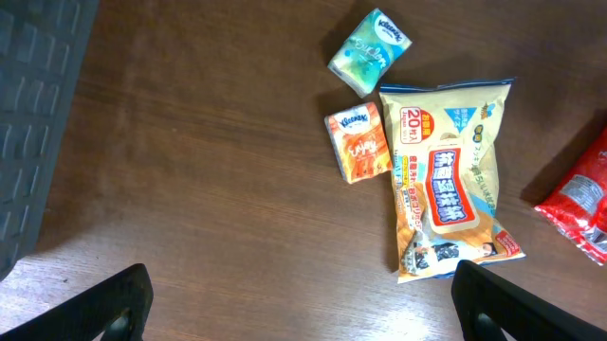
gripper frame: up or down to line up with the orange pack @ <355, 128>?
down

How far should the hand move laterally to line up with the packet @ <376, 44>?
right by 2.8 inches

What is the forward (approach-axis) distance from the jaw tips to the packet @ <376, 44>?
10.3 inches

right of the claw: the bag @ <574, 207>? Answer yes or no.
yes

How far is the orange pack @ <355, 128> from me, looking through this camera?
12.2 inches

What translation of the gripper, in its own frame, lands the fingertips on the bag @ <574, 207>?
right by 12.2 inches; down by 4.7 inches; forward by 8.9 inches

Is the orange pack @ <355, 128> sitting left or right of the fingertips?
right

